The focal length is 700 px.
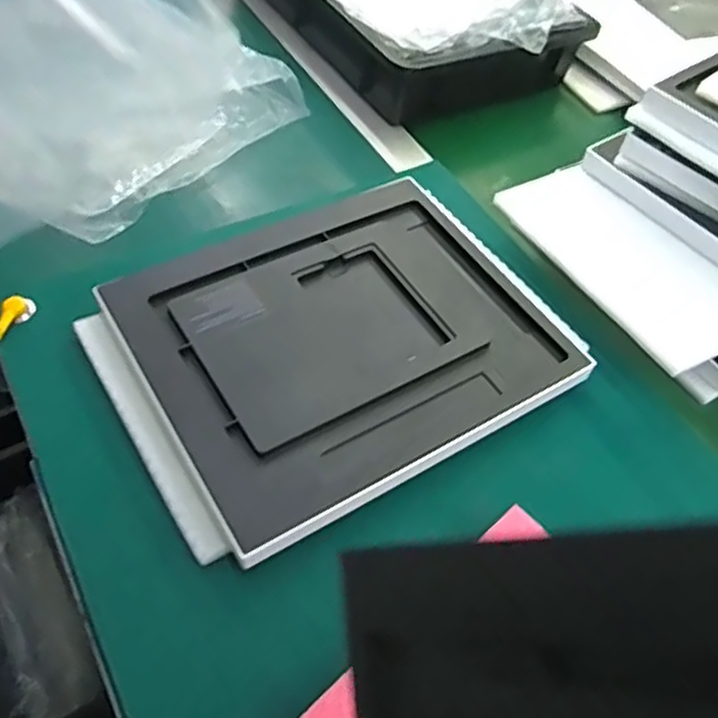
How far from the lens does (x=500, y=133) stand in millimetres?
789

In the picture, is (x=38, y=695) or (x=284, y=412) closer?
(x=284, y=412)

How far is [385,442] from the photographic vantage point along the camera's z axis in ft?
1.593

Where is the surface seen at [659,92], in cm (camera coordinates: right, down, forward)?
(24.7, -21.9, 57.3)

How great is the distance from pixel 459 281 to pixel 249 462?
0.796 feet

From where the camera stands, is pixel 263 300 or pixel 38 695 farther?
pixel 38 695

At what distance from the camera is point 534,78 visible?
810 mm

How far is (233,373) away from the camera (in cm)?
50.0

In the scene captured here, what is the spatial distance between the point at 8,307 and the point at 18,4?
0.435 m

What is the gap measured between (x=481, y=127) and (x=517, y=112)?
0.215ft

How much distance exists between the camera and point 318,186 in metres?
0.698

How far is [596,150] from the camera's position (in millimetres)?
626

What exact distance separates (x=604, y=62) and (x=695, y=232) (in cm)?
31.6

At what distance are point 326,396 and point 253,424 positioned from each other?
0.056 meters

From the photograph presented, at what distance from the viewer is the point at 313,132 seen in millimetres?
738

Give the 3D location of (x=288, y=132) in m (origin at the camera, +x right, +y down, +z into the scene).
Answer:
(-0.073, -0.235, 0.722)

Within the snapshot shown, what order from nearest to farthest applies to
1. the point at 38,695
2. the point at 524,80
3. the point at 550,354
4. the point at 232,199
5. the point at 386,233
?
the point at 550,354 → the point at 386,233 → the point at 232,199 → the point at 524,80 → the point at 38,695

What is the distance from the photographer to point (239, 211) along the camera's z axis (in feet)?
2.172

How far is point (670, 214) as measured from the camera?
59.4cm

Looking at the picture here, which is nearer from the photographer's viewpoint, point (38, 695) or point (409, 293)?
point (409, 293)

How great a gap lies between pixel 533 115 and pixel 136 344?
553 millimetres

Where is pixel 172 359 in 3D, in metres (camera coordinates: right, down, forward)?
(-0.134, 0.000, 0.504)

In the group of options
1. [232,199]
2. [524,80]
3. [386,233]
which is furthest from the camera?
[524,80]
